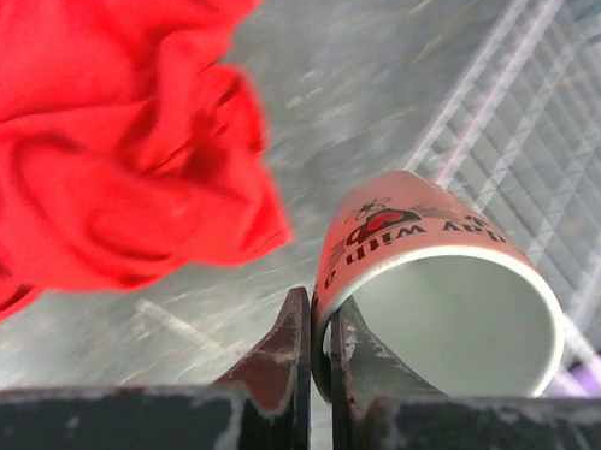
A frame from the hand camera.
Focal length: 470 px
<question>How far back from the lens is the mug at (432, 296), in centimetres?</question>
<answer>about 17.3 centimetres</answer>
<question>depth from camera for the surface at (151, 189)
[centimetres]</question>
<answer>about 28.1 centimetres</answer>
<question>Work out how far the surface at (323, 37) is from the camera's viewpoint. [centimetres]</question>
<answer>about 38.5 centimetres</answer>
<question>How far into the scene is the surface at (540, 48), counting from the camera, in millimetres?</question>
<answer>about 513 millimetres</answer>
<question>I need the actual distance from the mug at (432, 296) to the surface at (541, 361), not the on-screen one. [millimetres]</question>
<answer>about 48 millimetres</answer>
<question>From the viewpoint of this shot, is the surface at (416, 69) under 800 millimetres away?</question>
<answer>yes</answer>
